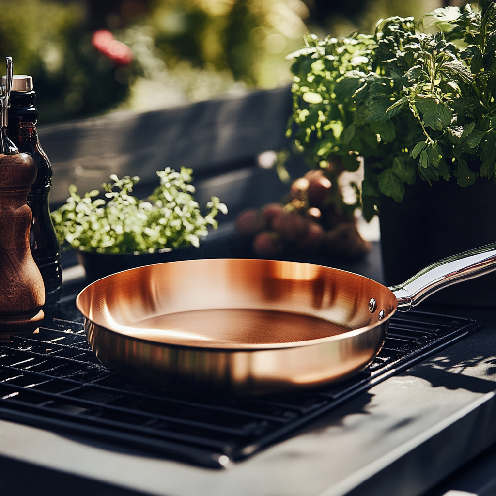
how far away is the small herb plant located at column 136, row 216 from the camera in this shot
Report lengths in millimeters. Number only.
1128
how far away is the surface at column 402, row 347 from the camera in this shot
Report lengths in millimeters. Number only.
920
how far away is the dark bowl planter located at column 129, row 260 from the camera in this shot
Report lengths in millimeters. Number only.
1093
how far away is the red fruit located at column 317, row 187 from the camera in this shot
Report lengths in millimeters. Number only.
1284
